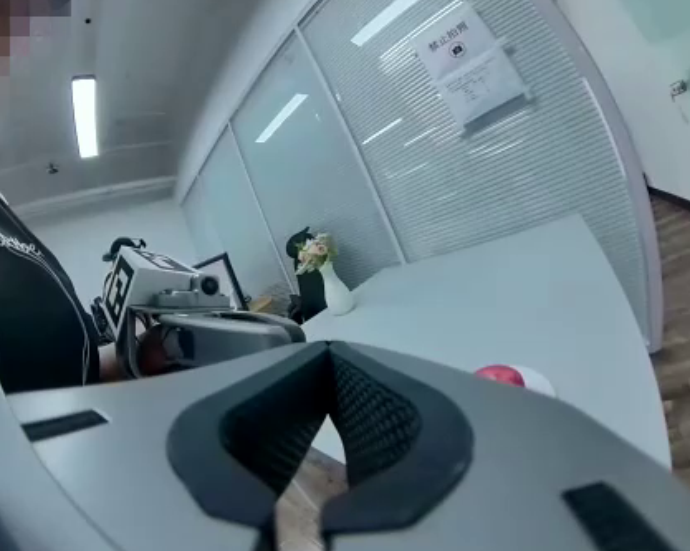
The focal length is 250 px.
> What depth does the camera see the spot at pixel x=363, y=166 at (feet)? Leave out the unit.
4
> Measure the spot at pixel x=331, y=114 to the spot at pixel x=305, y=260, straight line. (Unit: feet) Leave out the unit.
3
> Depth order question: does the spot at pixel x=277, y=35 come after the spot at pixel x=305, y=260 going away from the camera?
yes
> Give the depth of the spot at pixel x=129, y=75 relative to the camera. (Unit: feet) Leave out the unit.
6
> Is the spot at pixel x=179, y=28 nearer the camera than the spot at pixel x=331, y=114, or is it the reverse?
spot at pixel x=331, y=114
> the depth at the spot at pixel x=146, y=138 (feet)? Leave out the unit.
10
